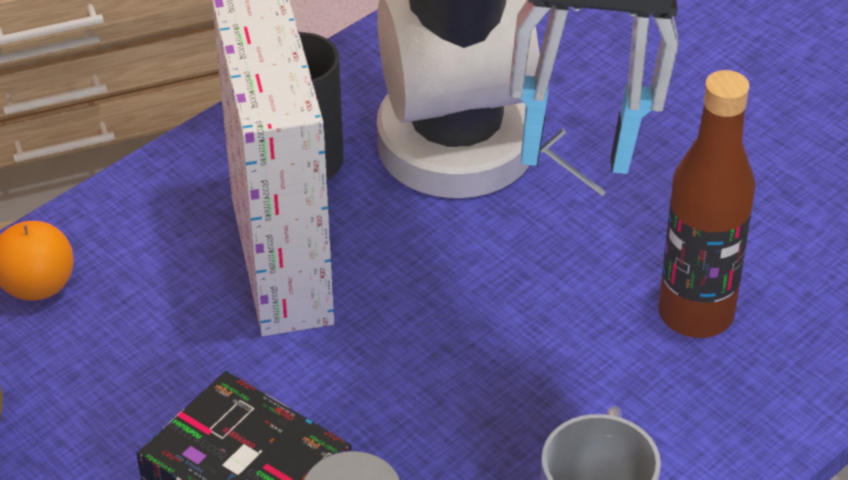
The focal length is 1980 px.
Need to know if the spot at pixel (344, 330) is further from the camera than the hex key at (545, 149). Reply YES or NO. YES.
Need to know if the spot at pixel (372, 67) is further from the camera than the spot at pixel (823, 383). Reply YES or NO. YES.
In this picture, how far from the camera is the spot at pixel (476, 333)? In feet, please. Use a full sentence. The distance between the lens and the spot at pixel (476, 333) is 5.0 feet.
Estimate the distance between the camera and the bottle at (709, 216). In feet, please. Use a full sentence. The bottle at (709, 216) is at a depth of 4.7 feet.
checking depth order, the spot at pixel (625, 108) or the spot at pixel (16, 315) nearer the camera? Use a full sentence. Comparing how far the spot at pixel (625, 108) and the spot at pixel (16, 315) are from the camera, the nearer is the spot at pixel (625, 108).
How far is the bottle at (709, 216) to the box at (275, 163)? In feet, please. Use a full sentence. Between the bottle at (709, 216) and the box at (275, 163), the distance is 1.0 feet.
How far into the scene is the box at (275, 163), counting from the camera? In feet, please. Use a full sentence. The distance from the camera to the box at (275, 163) is 4.6 feet.
